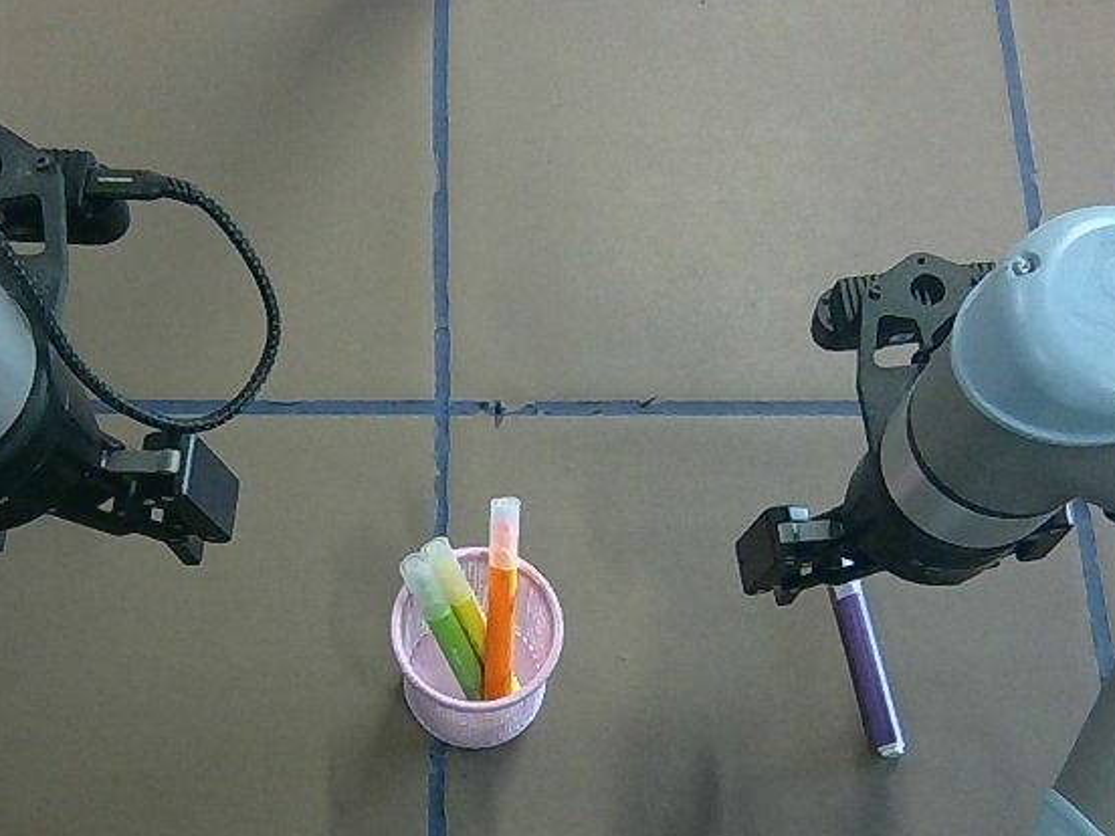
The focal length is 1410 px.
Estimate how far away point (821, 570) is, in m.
0.691
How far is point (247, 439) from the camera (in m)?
0.891
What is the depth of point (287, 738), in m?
0.820
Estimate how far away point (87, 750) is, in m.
0.819
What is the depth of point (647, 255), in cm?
93.7
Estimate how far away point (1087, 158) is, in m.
0.973
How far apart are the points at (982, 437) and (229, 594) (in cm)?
48.9
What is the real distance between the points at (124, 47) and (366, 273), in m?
0.252
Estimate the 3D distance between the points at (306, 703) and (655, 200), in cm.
41.5
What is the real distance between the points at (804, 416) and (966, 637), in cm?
16.8
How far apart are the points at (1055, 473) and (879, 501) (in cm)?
11.5
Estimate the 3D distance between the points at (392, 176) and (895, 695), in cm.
47.6
